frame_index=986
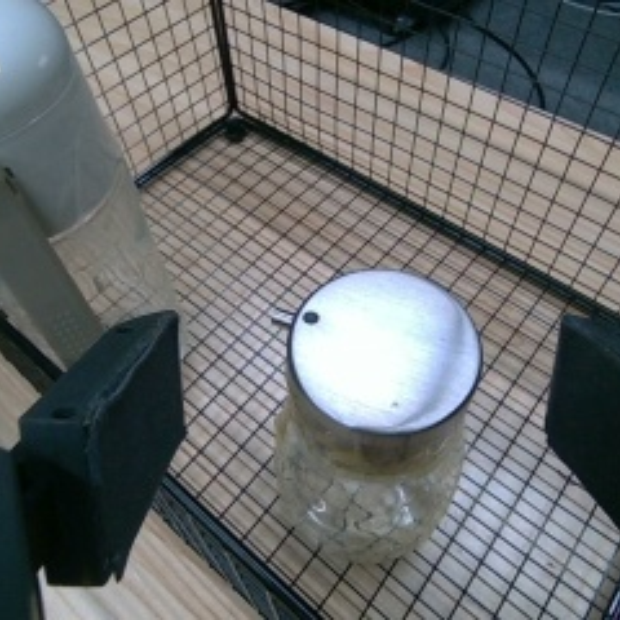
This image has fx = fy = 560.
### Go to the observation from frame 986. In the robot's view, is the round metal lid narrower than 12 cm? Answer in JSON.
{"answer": true}

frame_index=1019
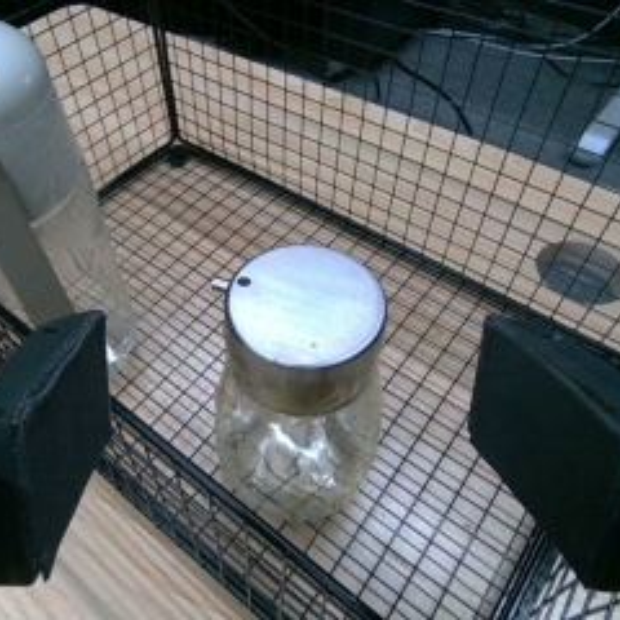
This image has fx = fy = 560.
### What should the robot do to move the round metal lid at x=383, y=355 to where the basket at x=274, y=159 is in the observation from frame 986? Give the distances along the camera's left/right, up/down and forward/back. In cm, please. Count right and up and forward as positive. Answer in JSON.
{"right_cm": -4.3, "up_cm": 10.6, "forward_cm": 21.0}

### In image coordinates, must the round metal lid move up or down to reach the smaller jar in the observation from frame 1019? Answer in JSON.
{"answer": "down"}

